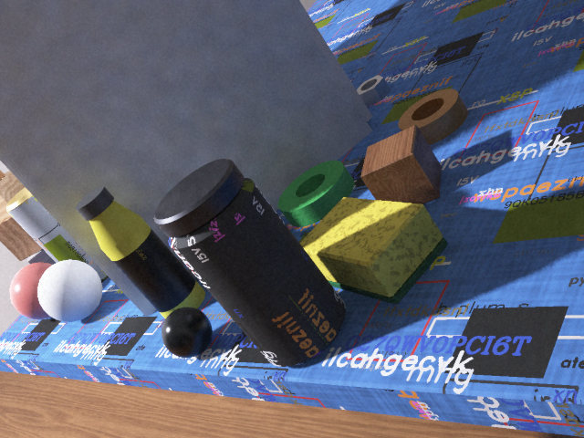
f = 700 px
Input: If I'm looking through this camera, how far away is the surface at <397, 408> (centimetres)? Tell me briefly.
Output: 41.2 centimetres from the camera.
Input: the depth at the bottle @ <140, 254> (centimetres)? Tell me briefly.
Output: Estimated at 59.0 centimetres.
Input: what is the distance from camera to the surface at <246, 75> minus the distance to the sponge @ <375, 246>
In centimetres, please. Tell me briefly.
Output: Roughly 19.5 centimetres.
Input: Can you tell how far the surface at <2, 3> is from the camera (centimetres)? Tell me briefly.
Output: Around 56.2 centimetres.
